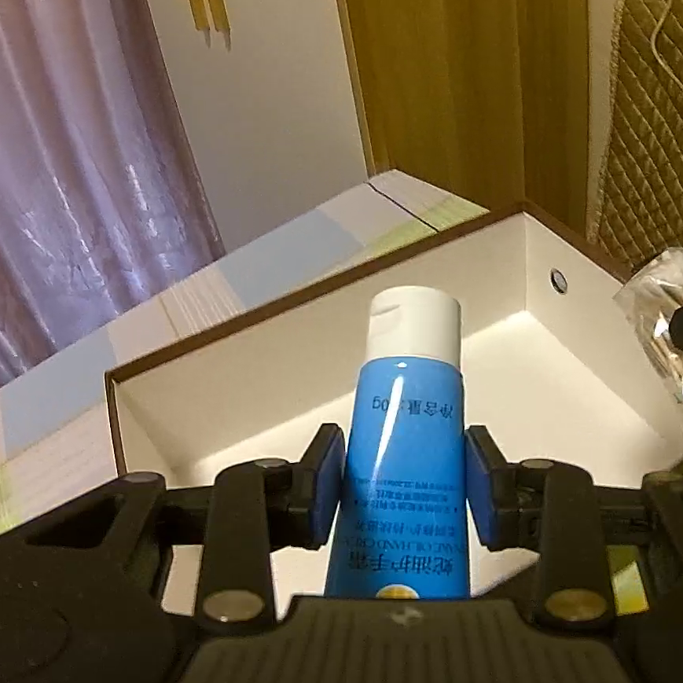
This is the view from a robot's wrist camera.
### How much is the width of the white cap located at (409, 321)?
about 2.5 cm

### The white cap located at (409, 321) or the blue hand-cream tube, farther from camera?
the white cap

